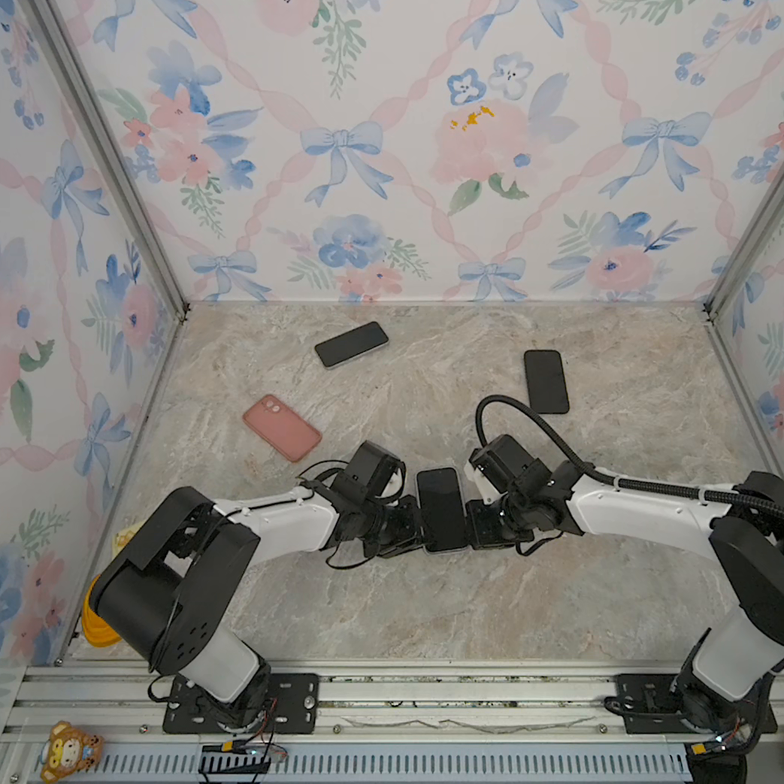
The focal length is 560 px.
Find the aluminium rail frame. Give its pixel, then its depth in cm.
(382, 723), 74.5 cm
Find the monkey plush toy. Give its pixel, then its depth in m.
(67, 751), 0.694 m
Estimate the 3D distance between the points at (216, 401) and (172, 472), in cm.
15.6
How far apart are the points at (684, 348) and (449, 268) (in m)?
0.52
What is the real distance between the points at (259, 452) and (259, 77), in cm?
62.8
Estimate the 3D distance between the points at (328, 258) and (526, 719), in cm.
88.1
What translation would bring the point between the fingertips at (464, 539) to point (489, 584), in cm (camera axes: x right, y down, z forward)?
3.6, 6.2, -2.3
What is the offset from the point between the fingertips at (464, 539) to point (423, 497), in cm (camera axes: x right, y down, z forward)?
-6.5, -5.2, 5.6
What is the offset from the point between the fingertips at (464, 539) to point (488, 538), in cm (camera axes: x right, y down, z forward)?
2.4, -3.2, -9.8
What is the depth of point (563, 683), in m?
0.79
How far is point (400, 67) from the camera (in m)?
0.89
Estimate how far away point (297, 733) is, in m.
0.74
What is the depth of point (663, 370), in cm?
112.7
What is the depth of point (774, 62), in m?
0.88
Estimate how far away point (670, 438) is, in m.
1.03
